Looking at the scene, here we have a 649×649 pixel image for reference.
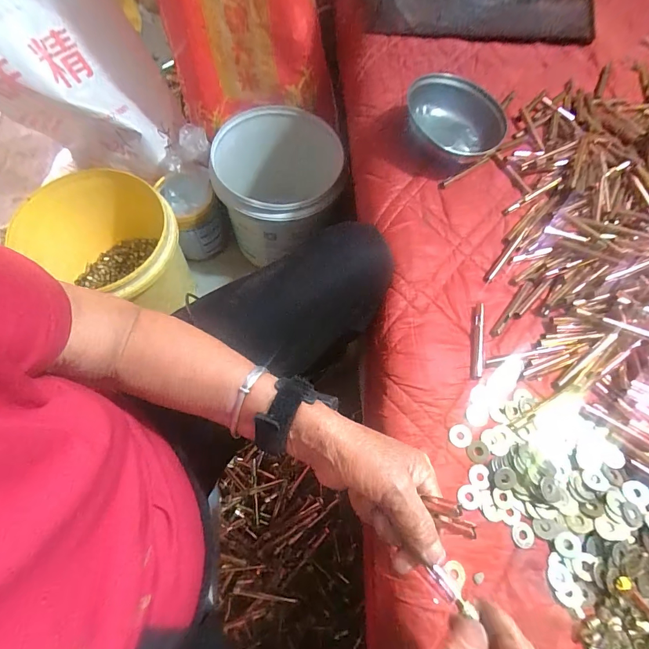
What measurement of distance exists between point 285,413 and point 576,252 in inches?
16.64

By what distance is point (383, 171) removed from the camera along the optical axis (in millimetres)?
520

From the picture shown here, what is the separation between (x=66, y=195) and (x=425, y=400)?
0.81 m

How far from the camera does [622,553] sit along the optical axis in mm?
347

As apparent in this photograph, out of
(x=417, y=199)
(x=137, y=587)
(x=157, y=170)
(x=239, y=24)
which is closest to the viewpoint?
(x=137, y=587)

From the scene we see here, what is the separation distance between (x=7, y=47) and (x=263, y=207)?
0.56 meters

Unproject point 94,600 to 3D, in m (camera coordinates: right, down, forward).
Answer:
(-0.138, 0.166, 0.226)

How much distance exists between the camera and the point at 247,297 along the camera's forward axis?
43.4cm

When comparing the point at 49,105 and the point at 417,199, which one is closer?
the point at 417,199

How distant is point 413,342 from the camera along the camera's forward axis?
1.389 feet

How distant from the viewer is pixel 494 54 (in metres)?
0.63

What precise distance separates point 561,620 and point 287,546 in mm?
374

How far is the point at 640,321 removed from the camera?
430 mm

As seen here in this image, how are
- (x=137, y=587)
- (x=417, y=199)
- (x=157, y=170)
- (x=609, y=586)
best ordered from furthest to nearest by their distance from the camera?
(x=157, y=170), (x=417, y=199), (x=609, y=586), (x=137, y=587)

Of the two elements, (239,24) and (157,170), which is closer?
(239,24)

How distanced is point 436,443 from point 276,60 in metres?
0.83

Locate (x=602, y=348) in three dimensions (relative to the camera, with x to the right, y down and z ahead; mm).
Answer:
(315, 27, 425)

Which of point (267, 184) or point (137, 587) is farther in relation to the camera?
point (267, 184)

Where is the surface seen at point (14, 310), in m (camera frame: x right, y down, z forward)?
(-0.181, -0.008, 0.220)

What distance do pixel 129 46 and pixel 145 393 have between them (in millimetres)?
1096

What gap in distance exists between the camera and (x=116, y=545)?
0.817 ft

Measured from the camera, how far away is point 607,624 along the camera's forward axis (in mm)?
334

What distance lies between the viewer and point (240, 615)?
604 millimetres
